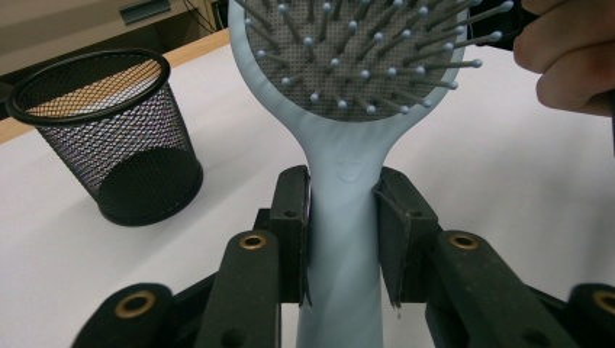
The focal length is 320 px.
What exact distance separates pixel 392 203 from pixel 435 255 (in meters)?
0.017

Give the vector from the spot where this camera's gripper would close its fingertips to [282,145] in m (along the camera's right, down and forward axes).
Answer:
(-0.033, -0.033, 0.177)

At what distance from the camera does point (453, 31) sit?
77mm

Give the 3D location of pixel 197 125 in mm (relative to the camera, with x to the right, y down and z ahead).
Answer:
(-111, -49, 319)

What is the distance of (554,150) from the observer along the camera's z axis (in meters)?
0.269

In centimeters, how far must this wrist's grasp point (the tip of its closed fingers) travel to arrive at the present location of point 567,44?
10.3

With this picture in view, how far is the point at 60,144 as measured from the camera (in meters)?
0.183

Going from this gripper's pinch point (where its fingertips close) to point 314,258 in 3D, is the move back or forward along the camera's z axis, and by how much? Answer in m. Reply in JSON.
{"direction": "back", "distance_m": 0.027}

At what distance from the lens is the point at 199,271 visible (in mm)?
206

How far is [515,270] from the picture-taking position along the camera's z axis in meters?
0.196

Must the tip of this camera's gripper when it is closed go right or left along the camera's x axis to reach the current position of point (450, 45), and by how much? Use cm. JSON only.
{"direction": "right", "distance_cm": 2.5}

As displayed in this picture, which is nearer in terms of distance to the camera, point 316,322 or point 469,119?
point 316,322

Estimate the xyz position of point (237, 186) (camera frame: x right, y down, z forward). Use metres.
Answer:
(-0.058, 0.010, 0.258)

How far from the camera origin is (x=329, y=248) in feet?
0.279

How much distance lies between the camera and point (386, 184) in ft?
0.282

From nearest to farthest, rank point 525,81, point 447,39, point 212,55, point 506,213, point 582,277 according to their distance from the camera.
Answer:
point 447,39
point 582,277
point 506,213
point 525,81
point 212,55

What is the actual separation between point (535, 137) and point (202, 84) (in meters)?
0.352

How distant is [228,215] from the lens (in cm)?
23.8

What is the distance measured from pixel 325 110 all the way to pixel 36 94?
20.2 centimetres

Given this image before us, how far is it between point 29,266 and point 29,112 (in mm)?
108

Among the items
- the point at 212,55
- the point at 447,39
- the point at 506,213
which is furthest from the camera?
the point at 212,55

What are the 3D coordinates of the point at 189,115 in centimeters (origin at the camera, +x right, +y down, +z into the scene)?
(-12.5, -6.2, 33.3)

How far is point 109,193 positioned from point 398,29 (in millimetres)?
214

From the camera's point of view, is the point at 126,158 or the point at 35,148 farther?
the point at 35,148

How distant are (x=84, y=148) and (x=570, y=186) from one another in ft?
1.115

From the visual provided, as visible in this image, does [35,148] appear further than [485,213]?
Yes

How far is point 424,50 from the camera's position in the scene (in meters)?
0.082
